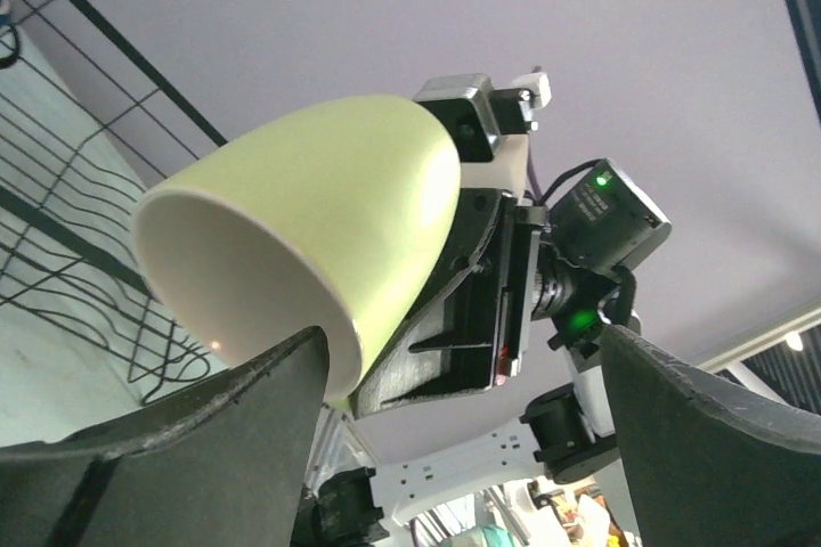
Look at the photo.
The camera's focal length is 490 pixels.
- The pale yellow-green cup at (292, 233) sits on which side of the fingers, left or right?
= left
